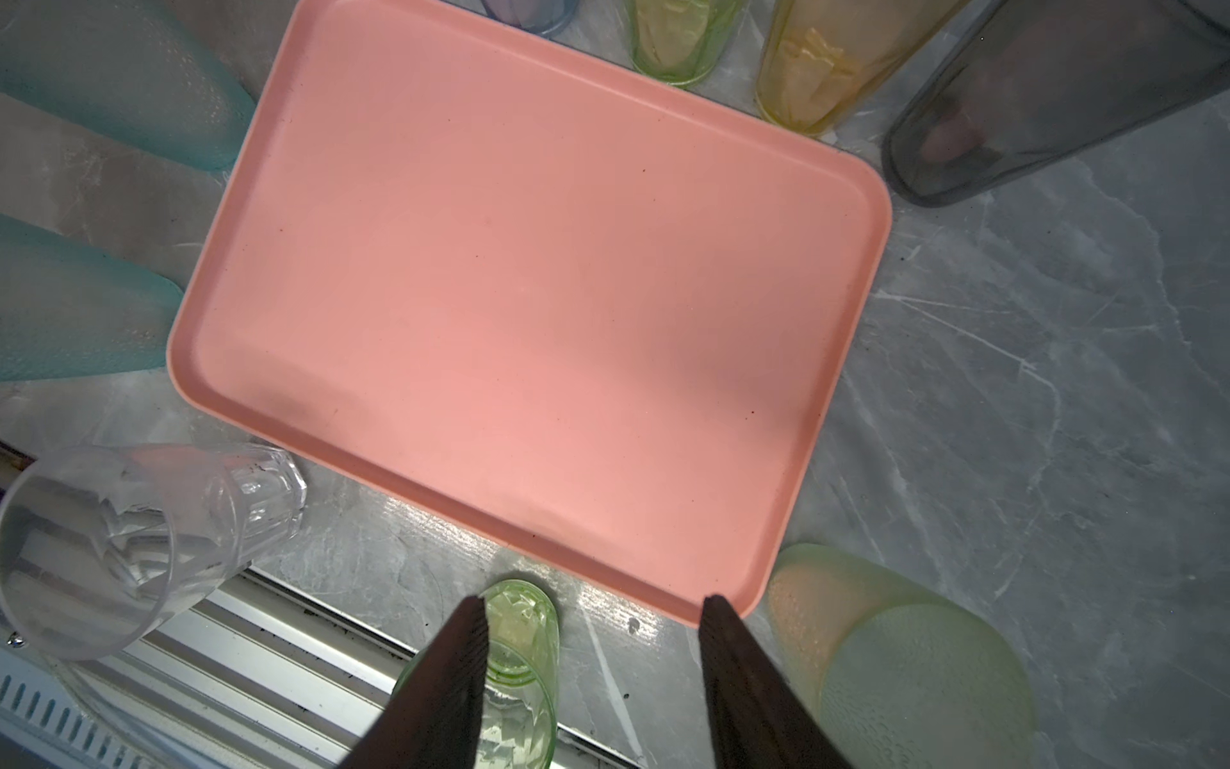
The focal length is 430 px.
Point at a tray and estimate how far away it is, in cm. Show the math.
Pixel: (532, 281)
Opposite edges: (229, 183), (825, 410)
Size in pixels = sqrt((825 - 229)**2 + (410 - 183)**2) = 638 px
Real size ~ 38.4 cm
Distance = focal length * real size / size in pixels = 430 * 38.4 / 638 = 25.9 cm
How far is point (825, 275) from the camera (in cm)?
25.8
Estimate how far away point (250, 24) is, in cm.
28.2
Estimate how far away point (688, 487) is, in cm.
25.8
